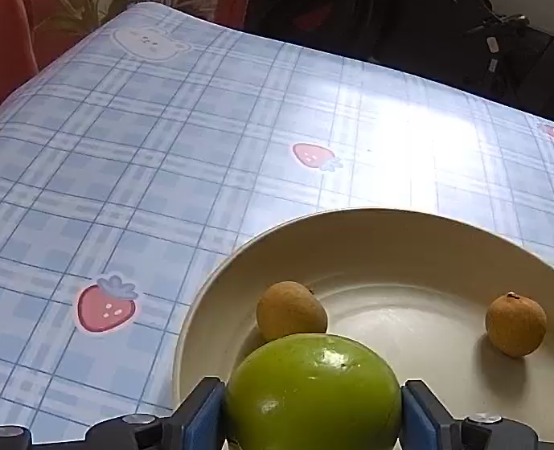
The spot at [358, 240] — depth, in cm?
Seen from the camera, the spot at [358, 240] lies at a depth of 28.9 cm.
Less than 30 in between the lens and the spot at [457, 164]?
yes
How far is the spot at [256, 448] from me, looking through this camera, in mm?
From where the picture was taken, the spot at [256, 448] is about 129 mm away.
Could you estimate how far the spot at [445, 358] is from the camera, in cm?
The depth of the spot at [445, 358] is 26.0 cm.
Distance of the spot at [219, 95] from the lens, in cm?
From the lens, the spot at [219, 95] is about 43.6 cm away.
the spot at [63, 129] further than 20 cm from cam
yes
